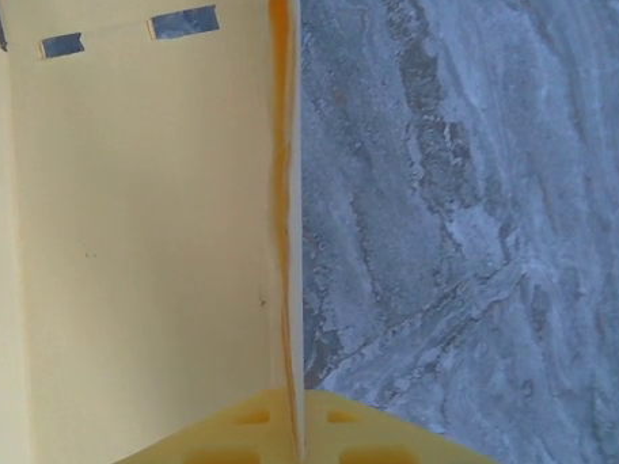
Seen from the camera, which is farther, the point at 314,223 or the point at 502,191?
the point at 502,191

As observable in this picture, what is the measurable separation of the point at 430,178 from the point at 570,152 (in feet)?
0.435

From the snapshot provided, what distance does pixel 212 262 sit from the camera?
19.4 cm

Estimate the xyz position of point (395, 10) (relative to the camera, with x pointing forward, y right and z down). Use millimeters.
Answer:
(251, 41, -106)

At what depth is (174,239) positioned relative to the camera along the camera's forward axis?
0.187 m

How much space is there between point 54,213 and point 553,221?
300 mm

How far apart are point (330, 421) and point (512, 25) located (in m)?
0.287

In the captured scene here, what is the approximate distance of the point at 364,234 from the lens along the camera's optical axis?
0.840 ft

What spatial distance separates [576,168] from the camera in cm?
35.6

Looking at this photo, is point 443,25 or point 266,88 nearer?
point 266,88

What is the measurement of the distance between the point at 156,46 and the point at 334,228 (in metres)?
0.111

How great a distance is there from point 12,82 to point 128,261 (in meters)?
0.067

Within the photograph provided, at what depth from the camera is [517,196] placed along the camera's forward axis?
0.322 metres

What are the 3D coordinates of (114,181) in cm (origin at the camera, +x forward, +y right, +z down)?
(17.6, -6.5, -1.7)

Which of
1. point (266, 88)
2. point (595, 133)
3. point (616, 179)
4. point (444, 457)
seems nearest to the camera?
point (444, 457)

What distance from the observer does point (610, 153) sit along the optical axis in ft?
1.242

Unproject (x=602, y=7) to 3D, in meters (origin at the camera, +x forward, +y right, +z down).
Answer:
(0.353, 0.196, -0.150)

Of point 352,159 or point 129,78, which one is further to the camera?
point 352,159

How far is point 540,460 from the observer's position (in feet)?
1.222

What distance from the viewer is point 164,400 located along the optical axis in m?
0.189

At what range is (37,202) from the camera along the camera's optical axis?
6.48 inches

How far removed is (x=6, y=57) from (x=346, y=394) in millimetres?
202

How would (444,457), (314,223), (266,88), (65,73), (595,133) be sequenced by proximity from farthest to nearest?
(595,133) > (314,223) > (266,88) > (65,73) > (444,457)
